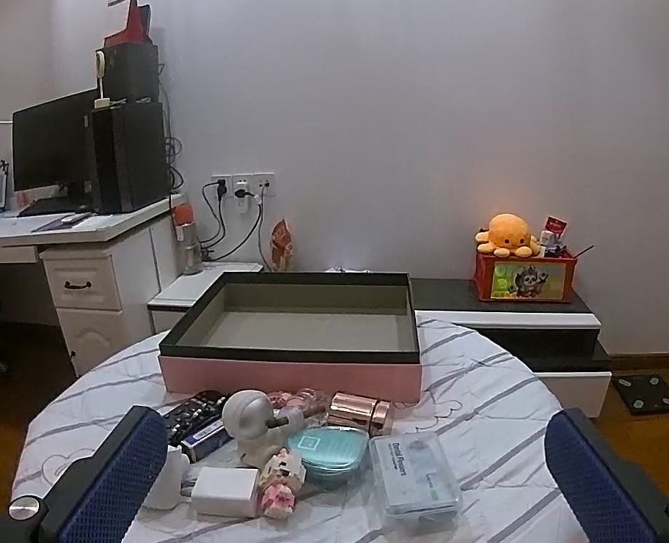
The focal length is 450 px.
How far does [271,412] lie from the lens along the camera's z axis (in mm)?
372

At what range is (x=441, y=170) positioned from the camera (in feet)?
5.034

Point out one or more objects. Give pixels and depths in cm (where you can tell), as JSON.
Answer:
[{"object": "teal case", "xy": [327, 450], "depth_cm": 34.9}, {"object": "pink-sided tray", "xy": [293, 340]}, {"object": "clear plastic case", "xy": [415, 483]}, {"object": "small pink toy", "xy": [279, 486], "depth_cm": 30.9}]

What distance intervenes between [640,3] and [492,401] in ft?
5.574

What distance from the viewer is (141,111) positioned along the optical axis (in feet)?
4.596

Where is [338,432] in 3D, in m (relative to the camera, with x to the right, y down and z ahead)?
(0.003, 0.139, 0.372)

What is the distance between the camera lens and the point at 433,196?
1.567 m

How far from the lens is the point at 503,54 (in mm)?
1365

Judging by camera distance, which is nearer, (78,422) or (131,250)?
(78,422)

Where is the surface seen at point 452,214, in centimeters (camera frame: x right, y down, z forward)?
(42.3, -20.7, 157.7)

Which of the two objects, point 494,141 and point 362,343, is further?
point 494,141

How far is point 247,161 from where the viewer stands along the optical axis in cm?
162.8

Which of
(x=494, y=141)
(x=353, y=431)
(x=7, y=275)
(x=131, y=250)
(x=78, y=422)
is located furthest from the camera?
(x=7, y=275)

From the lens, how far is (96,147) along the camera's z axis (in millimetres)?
1325

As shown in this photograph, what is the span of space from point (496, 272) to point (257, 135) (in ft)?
3.173

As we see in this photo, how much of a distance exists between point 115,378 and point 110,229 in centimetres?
87.2

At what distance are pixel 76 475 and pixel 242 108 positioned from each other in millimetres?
1647

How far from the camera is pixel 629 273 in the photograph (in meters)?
1.528
